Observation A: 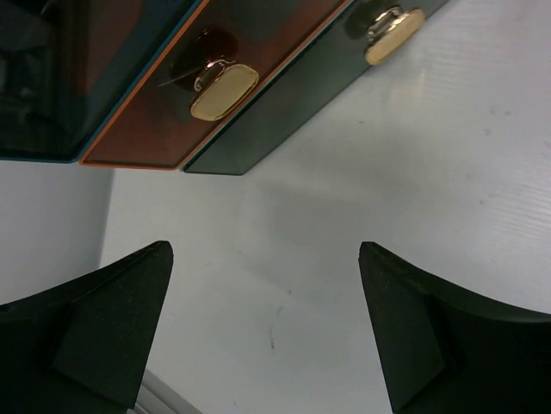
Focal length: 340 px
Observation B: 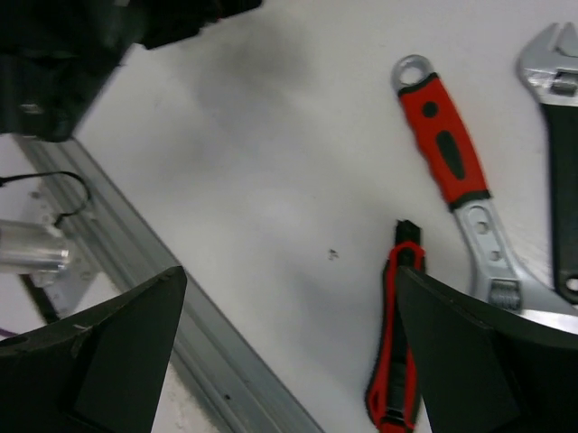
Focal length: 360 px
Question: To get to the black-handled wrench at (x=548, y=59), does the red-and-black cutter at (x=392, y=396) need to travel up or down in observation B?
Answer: up

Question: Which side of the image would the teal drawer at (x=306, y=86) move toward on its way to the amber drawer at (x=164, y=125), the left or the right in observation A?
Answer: left

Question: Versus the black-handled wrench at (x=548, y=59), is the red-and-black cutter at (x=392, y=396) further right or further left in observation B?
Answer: left

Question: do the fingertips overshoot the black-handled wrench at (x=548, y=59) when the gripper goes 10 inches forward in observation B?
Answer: yes

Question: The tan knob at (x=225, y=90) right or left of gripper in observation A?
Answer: left

